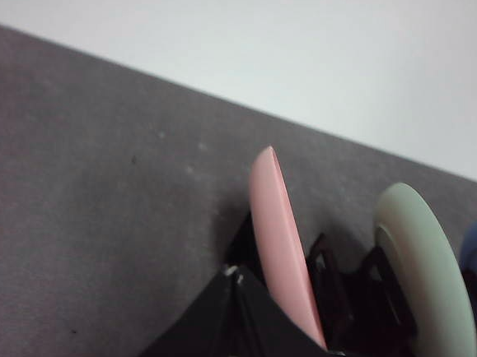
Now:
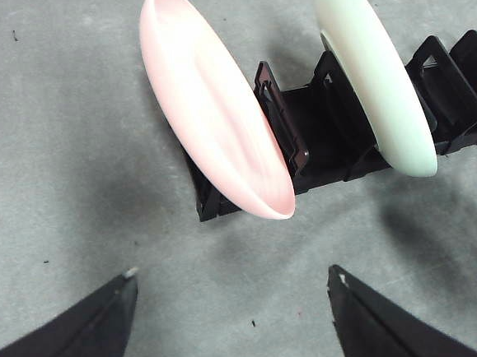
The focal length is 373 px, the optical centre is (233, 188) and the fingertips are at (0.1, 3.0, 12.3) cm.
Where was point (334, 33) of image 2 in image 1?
[396, 231]
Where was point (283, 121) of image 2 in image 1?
[332, 286]
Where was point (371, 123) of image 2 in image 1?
[418, 318]
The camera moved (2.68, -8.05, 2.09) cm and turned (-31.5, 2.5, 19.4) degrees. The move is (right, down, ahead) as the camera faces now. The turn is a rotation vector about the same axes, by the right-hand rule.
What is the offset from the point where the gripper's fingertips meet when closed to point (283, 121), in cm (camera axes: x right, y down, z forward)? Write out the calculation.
In image 1: (332, 286)
Lens distortion: small
Without the rotation = (332, 286) rotated by (31.5, -2.5, -19.4) degrees = (309, 42)
Disparity in y = 42 − 121 = -79 px
Pixels from centre = 42 − 188 = -146 px
Depth = (focal length × move down − pixels from centre × move ahead) ÷ disparity = (373 × (-8.05) − (-146) × 2.09) ÷ (-79) = (-3002.65 − (-305.14)) ÷ (-79) = -2697.51 ÷ (-79) = 34.1 cm
Right of the camera = (x − centre x) × depth ÷ focal length = (283 − 233) × 34.1 ÷ 373 = 4.6 cm
Down from the camera = (y − centre y) × depth ÷ focal length = (121 − 188) × 34.1 ÷ 373 = -6.1 cm
From the fingertips = (right, down, depth) − fingertips = (4.6, -6.1, 34.1) − (0.1, 3.0, 12.3) = (4.5, -9.1, 21.8) cm
Between the fingers? no
